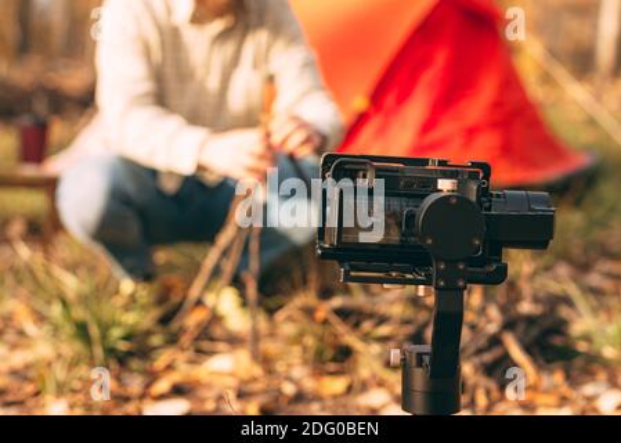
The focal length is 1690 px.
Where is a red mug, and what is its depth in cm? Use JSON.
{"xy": [33, 139], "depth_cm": 375.3}
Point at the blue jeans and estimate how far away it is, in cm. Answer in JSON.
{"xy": [156, 215], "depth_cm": 313.8}
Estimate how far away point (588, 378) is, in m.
3.00
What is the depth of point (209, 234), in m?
3.16
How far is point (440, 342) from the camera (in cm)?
227.7
